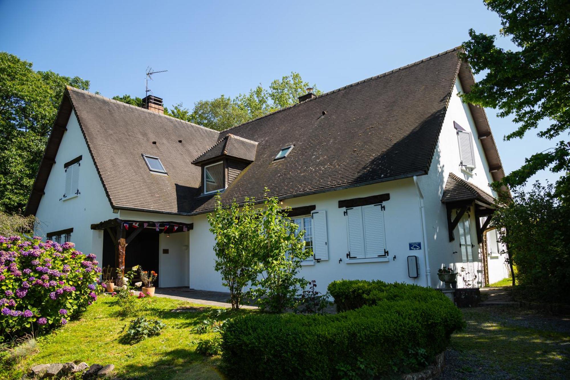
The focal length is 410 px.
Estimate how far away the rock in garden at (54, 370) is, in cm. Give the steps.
Edge pixels: (59, 363), (46, 376)
Physical size ≈ 28.6 cm
Size in pixels = sqrt((59 - 46)^2 + (376 - 363)^2) = 18 px
Depth = focal length * physical size / size in pixels = 410 * 28.6 / 18 = 651.4 cm
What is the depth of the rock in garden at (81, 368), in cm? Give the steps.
Edge pixels: (72, 371), (88, 364)
Physical size ≈ 26.8 cm
Size in pixels = sqrt((88 - 72)^2 + (371 - 364)^2) = 17 px
Depth = focal length * physical size / size in pixels = 410 * 26.8 / 17 = 646.4 cm
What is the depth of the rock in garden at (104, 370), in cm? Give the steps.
Edge pixels: (97, 375), (114, 366)
Physical size ≈ 29.2 cm
Size in pixels = sqrt((114 - 97)^2 + (375 - 366)^2) = 19 px
Depth = focal length * physical size / size in pixels = 410 * 29.2 / 19 = 630.1 cm
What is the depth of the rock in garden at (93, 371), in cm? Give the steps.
Edge pixels: (99, 364), (85, 379)
Physical size ≈ 32.2 cm
Size in pixels = sqrt((99 - 85)^2 + (379 - 364)^2) = 21 px
Depth = focal length * physical size / size in pixels = 410 * 32.2 / 21 = 628.7 cm
